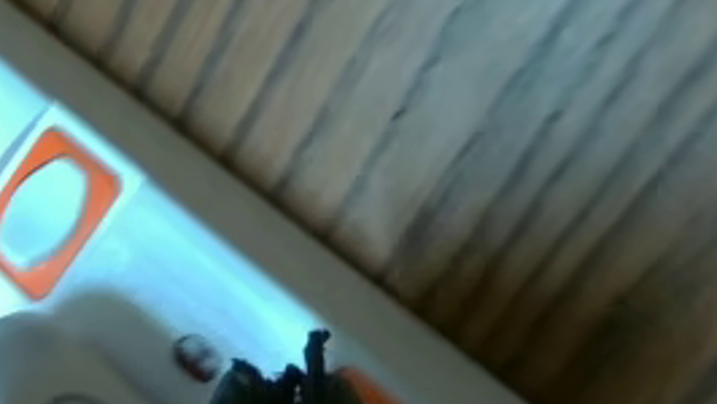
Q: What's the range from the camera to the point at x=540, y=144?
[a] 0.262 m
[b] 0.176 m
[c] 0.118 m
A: c
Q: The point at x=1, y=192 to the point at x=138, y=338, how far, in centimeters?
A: 3.0 cm
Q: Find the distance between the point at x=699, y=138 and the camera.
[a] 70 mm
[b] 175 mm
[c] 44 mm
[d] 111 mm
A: d
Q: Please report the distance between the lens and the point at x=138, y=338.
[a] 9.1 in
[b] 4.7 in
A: b
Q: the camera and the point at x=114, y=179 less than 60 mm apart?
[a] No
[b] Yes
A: a
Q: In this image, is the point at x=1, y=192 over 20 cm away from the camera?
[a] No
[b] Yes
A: a
